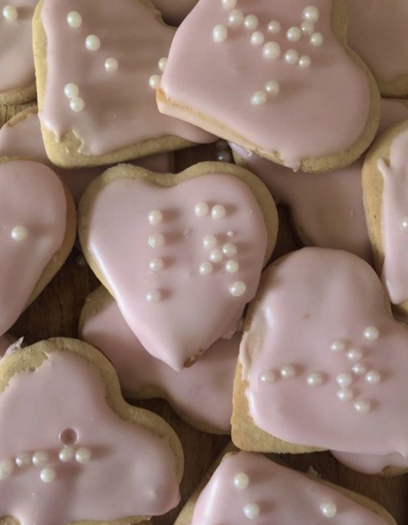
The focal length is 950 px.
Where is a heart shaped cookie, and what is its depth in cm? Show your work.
Position in the image: (179, 250)
Opposite edges: (152, 172), (209, 347)
Span in the image = √((209 − 152)² + (347 − 172)²) = 184 px
True span ≈ 6.1 cm
Depth = focal length × true span ÷ span in the image = 950 × 6.1 ÷ 184 = 31.5 cm
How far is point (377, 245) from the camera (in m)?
0.324
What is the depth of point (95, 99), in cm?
32.1
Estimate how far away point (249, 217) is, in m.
0.316
